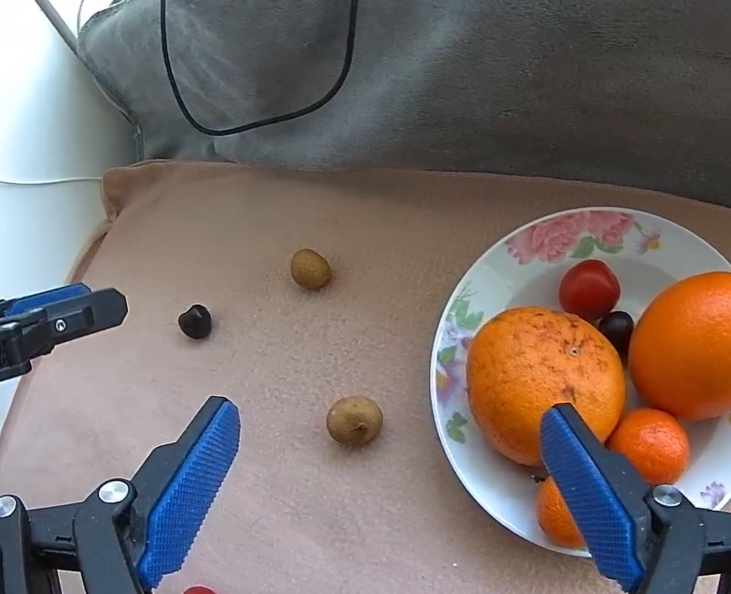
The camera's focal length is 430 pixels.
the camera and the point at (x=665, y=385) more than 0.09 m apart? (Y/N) Y
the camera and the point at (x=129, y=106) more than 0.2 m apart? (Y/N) Y
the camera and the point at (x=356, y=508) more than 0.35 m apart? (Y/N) N
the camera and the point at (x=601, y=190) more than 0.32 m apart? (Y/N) N
